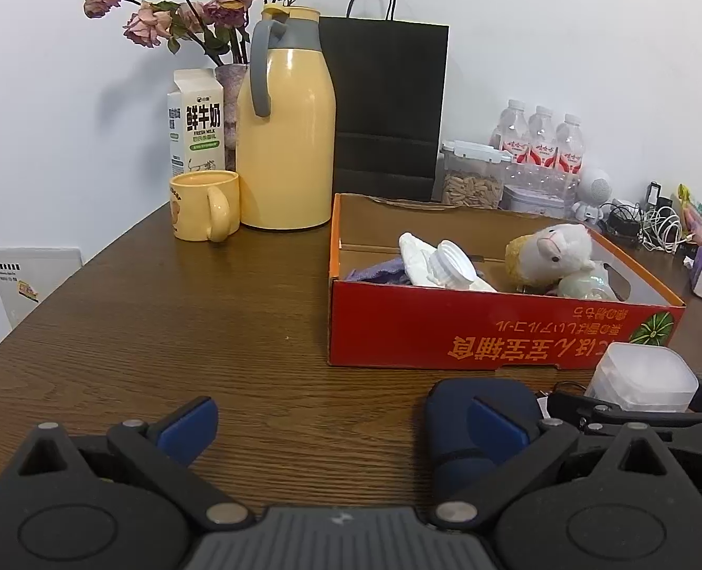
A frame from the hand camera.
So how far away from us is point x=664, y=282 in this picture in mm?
504 millimeters.
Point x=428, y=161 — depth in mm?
612 millimeters.
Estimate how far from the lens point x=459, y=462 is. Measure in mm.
172 millimeters.
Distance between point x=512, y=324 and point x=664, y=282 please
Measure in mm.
481 millimeters.
